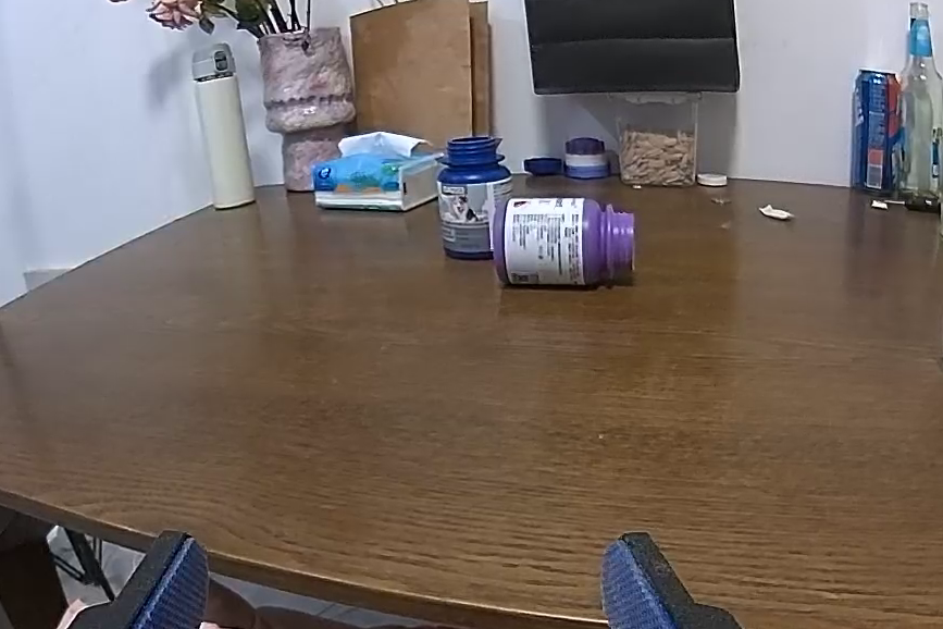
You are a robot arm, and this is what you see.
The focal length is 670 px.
Operator: will need to grip the purple bottle at (545,237), how wide is it
Answer in mm.
Robot: About 62 mm.
Operator: How far is the brown bag at (424,50) away from the blue bottle at (472,169) in mm?
Robot: About 396 mm.
Operator: Please tell me how long the purple bottle at (545,237) is. Answer in mm.
Robot: About 101 mm.
Operator: Which is more close to camera, the brown bag or the blue bottle at (472,169)?
Robot: The blue bottle.
